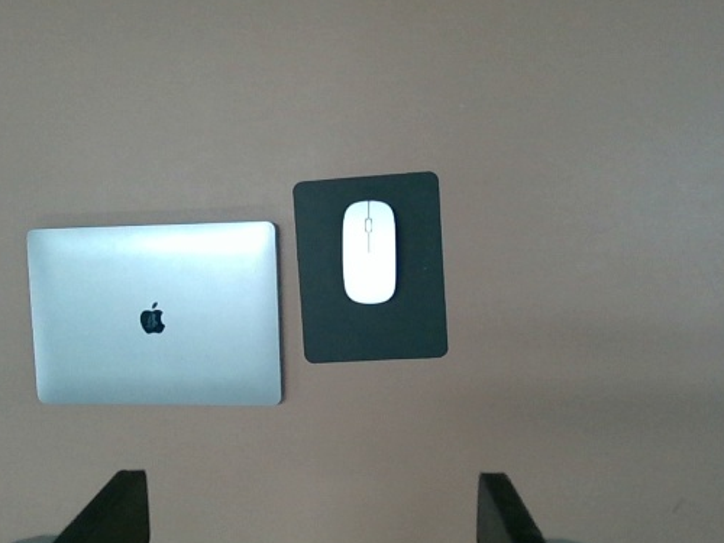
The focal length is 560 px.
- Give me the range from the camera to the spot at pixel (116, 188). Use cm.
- Looks like 65.4 centimetres.
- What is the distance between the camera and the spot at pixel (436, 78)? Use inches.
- I'd say 24.6 inches.
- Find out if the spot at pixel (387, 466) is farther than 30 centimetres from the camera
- yes
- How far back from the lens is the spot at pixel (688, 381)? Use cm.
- I'd estimate 61.8 centimetres.
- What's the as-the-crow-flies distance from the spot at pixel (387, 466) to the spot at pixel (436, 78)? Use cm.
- That's roughly 44.2 centimetres.
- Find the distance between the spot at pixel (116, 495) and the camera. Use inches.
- Approximately 5.1 inches.
